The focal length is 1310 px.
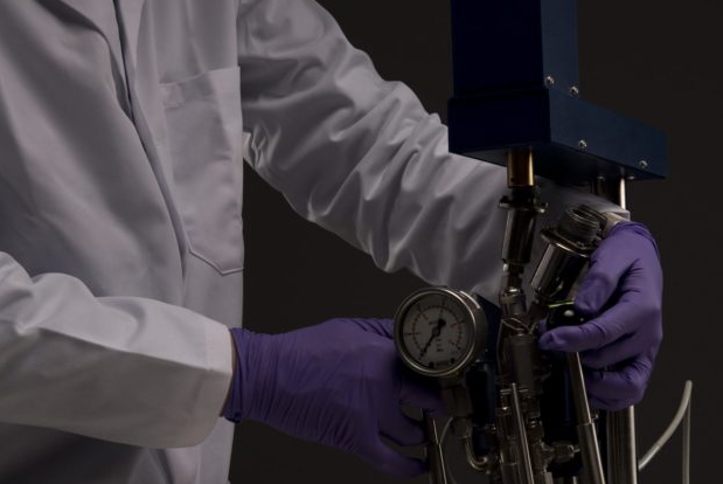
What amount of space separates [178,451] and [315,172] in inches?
18.5

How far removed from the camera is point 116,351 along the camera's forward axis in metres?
0.97

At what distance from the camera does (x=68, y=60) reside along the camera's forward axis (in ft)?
3.66

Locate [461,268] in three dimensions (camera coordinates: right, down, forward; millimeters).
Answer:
(104, 27, 1348)

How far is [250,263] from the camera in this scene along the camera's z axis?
2637 millimetres

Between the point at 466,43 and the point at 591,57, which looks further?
the point at 591,57

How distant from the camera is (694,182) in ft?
7.34

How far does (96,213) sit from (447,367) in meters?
0.34

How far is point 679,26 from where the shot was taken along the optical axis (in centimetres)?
227

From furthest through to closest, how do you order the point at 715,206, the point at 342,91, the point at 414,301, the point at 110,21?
1. the point at 715,206
2. the point at 342,91
3. the point at 110,21
4. the point at 414,301

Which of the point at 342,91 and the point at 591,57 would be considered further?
the point at 591,57

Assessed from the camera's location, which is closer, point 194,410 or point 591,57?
point 194,410

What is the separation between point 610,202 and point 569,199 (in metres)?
0.05

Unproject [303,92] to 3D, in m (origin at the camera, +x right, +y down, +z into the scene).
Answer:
(-0.07, -0.17, 1.47)

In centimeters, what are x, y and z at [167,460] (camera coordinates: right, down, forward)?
(-16, 18, 110)

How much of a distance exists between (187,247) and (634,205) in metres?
1.27

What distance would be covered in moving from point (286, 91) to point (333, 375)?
52 centimetres

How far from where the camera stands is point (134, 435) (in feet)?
3.28

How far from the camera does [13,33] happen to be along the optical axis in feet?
3.65

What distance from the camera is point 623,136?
115 centimetres

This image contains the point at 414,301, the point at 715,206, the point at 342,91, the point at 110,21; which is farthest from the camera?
the point at 715,206

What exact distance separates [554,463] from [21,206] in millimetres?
485

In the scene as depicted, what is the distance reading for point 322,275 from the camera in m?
2.55
